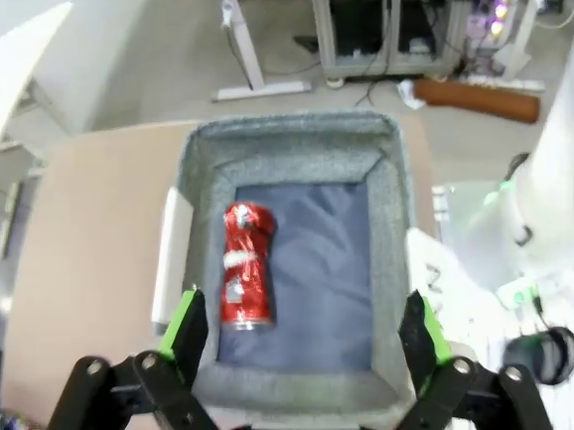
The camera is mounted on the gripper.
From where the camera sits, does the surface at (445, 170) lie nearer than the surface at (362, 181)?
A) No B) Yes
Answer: A
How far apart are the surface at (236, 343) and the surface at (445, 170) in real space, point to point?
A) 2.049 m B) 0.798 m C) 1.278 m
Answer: C
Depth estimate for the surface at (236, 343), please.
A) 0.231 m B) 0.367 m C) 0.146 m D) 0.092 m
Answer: B
